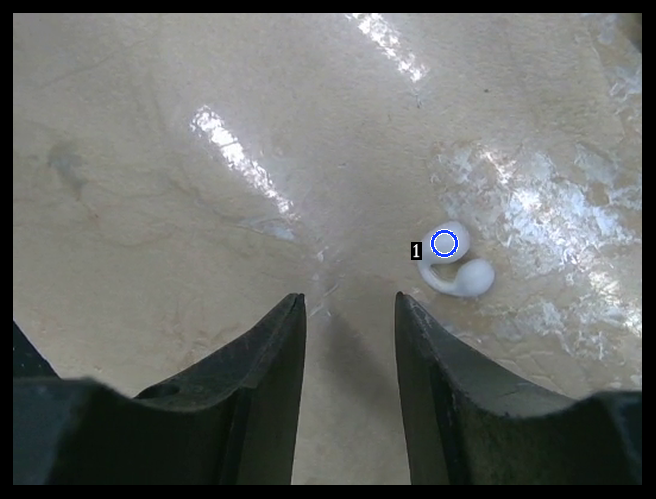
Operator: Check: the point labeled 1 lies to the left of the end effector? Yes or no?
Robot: no
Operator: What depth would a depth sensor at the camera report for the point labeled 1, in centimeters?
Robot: 16.8 cm
